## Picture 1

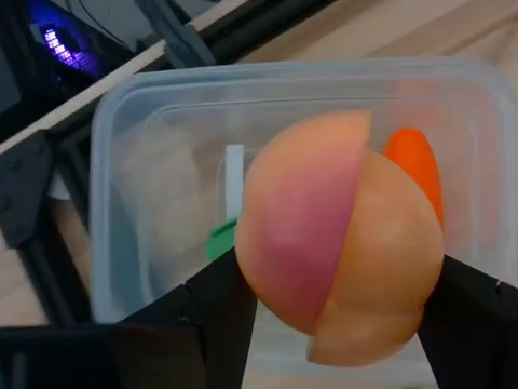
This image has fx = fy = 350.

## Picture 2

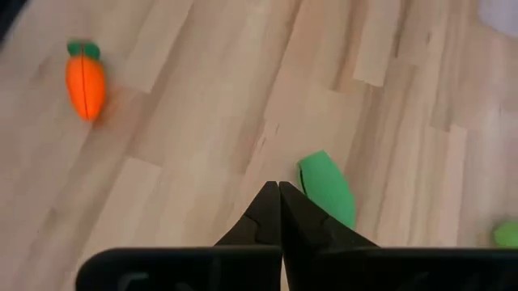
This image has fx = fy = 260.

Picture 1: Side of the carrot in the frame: right.
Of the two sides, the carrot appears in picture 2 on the left.
